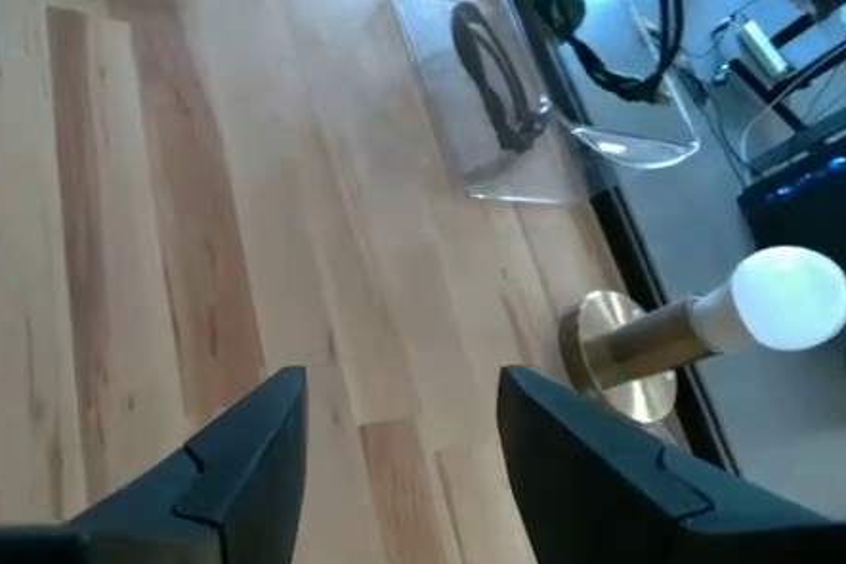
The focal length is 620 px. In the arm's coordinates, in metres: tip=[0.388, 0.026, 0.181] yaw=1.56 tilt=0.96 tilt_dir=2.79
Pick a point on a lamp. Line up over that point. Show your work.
Lamp: pixel (724, 322)
Going straight down, the gripper lands at: (180, 534)
Gap right in the image: about 0.280 m
Gap up in the image: about 0.124 m
Image right, in the arm's axes = (cos(yaw), sin(yaw)) = (cos(1.56), sin(1.56)) = (0.011, 1.000)
Image up, in the arm's axes = (-sin(yaw), cos(yaw)) = (-1.000, 0.011)
Move = gap right * image right + gap up * image up = 0.280 * (0.011, 1.000) + 0.124 * (-1.000, 0.011) = (-0.121, 0.281) m
New position = tip + move = (0.388, 0.026) + (-0.121, 0.281) = (0.267, 0.307) m
Length of the move = sqrt((-0.121)^2 + 0.281^2) = 0.306 m
Lined up before moving (within 0.02 m)? 0.306 >= 0.02, so no
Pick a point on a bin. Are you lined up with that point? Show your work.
Bin: pixel (533, 102)
Going straight down, the gripper lands at: (180, 534)
Gap right in the image: about 0.181 m
Gap up in the image: about 0.275 m
Image right, in the arm's axes = (cos(yaw), sin(yaw)) = (cos(1.56), sin(1.56)) = (0.011, 1.000)
Image up, in the arm's axes = (-sin(yaw), cos(yaw)) = (-1.000, 0.011)
Move = gap right * image right + gap up * image up = 0.181 * (0.011, 1.000) + 0.275 * (-1.000, 0.011) = (-0.273, 0.184) m
New position = tip + move = (0.388, 0.026) + (-0.273, 0.184) = (0.115, 0.210) m
Length of the move = sqrt((-0.273)^2 + 0.184^2) = 0.329 m
Lined up (within 0.02 m)? 0.329 >= 0.02, so no
